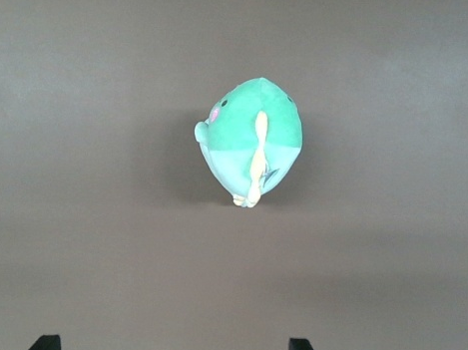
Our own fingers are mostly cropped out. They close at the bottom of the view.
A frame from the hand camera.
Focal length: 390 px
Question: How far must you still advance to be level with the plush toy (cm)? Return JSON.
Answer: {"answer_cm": 23.5}

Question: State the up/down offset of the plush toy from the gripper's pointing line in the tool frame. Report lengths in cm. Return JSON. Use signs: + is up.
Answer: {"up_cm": 10.2}

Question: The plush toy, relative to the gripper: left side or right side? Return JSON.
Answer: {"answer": "right"}

